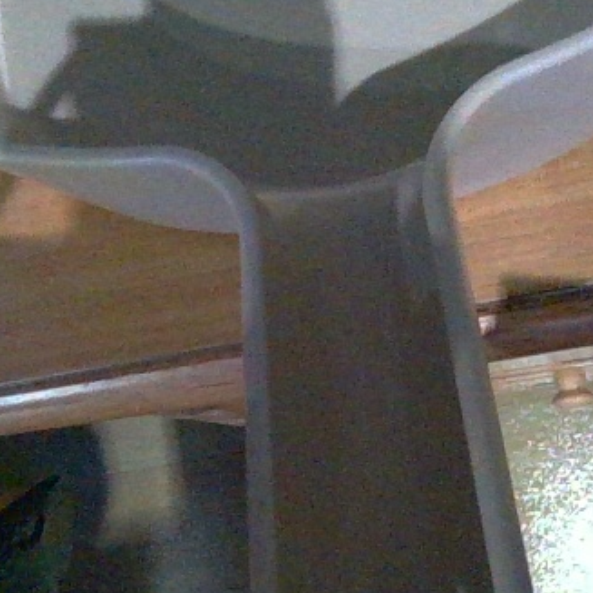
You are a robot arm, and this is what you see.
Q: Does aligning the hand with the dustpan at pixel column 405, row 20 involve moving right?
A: yep
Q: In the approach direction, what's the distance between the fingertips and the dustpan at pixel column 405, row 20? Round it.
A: Roughly 0.12 metres.
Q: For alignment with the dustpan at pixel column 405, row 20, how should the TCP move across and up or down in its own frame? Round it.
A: Right by 0.02 metres, then up by 0.05 metres.
